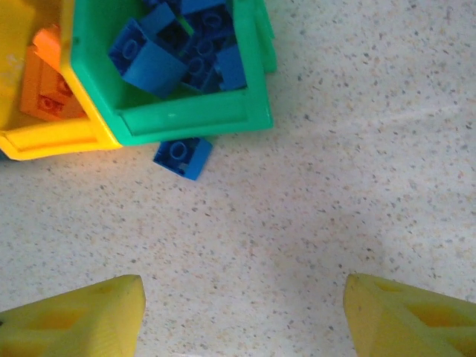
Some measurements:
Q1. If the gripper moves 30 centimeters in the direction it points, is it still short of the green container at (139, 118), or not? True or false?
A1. false

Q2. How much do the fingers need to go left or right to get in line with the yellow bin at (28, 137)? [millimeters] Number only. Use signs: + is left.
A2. 179

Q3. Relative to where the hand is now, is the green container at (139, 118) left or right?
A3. left

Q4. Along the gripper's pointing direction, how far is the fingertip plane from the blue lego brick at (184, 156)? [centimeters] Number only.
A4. 13.4

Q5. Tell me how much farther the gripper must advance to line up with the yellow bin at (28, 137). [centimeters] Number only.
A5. 16.5

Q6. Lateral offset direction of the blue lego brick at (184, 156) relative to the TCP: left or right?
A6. left

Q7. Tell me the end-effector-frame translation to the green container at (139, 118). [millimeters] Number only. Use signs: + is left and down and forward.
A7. 73, -21, 136

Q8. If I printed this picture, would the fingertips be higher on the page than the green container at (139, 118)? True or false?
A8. false

